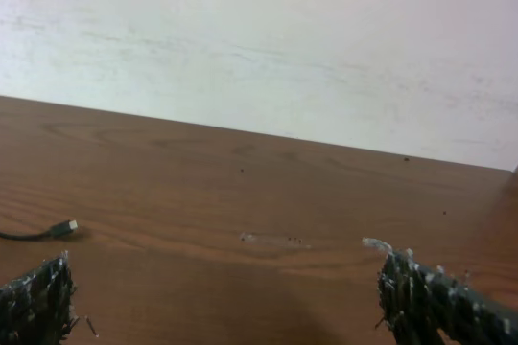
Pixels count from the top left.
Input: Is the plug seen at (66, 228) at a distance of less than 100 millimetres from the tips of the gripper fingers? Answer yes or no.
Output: no
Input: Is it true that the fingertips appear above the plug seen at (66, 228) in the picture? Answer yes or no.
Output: no
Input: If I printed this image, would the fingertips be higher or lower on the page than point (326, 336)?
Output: higher
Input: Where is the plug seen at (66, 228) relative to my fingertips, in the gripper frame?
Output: left by 157 millimetres, then down by 114 millimetres, then forward by 191 millimetres
